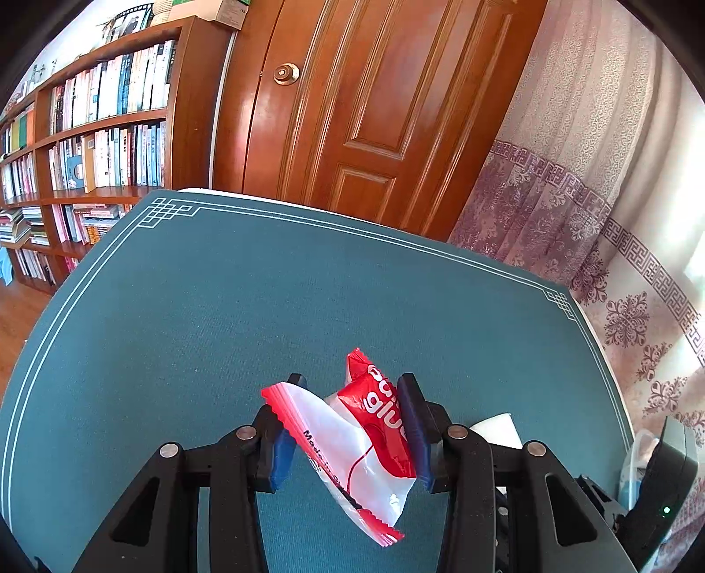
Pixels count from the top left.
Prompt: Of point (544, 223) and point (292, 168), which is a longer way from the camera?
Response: Probably point (292, 168).

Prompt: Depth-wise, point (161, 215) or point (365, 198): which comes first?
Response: Point (161, 215), by the look of it.

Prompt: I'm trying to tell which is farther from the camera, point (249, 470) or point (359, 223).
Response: Point (359, 223) is farther.

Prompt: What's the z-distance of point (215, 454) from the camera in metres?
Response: Estimated at 0.063 m.

